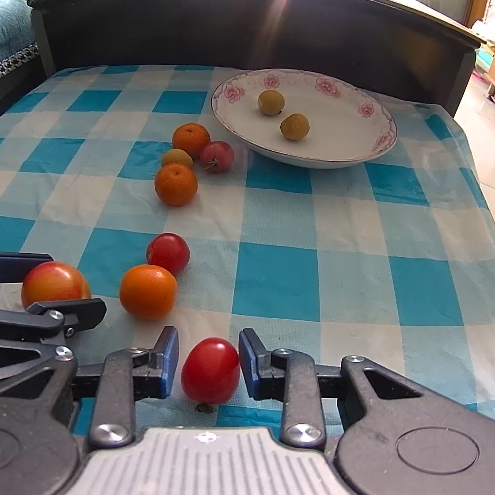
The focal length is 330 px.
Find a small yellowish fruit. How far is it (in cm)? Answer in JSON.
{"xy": [176, 157], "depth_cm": 25.0}
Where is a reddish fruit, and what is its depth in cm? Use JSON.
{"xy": [217, 155], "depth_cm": 25.0}
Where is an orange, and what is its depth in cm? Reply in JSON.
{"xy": [149, 291], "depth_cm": 17.5}
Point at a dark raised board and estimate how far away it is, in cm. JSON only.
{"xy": [248, 27], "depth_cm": 32.8}
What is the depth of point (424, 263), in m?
0.201
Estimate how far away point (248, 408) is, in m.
0.158
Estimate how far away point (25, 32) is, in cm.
38.3
